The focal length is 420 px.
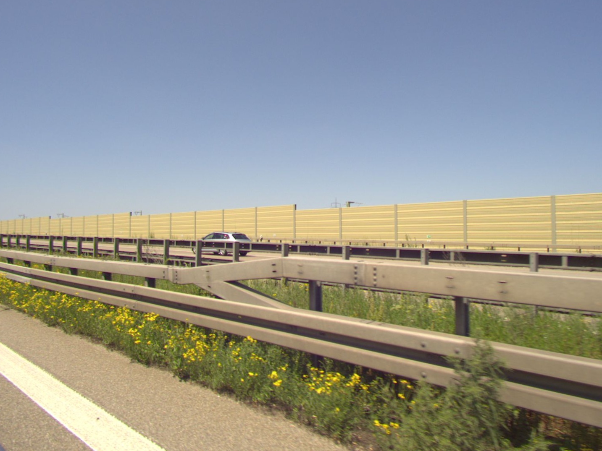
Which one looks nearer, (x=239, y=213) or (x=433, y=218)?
(x=433, y=218)

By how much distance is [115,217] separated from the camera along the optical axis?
5944 centimetres

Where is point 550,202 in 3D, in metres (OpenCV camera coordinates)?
(14.18, -1.27, 23.74)

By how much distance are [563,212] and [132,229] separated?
49.8 metres

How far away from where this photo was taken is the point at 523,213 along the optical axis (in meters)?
24.7

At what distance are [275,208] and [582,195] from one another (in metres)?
23.7

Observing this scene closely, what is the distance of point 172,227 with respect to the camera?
49739 millimetres

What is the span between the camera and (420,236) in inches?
1141

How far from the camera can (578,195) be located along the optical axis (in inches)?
899

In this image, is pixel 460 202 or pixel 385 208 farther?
pixel 385 208

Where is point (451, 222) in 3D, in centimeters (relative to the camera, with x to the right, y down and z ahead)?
(992, -21, 2753)

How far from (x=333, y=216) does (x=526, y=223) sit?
46.8ft

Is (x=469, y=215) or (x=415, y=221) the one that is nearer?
(x=469, y=215)

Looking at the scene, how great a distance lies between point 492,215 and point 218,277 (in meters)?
19.6

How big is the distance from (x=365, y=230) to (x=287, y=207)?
27.6 feet

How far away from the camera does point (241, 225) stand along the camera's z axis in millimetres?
41567

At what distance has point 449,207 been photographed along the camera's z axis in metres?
27.7

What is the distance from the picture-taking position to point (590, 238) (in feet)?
73.9

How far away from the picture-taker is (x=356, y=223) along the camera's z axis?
107 feet

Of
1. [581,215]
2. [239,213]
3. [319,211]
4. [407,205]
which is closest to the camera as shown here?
[581,215]

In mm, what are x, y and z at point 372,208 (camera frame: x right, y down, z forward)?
(5434, -1242, 31587)

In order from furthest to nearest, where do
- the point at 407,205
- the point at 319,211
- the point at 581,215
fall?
1. the point at 319,211
2. the point at 407,205
3. the point at 581,215

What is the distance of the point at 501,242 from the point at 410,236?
6.04 metres
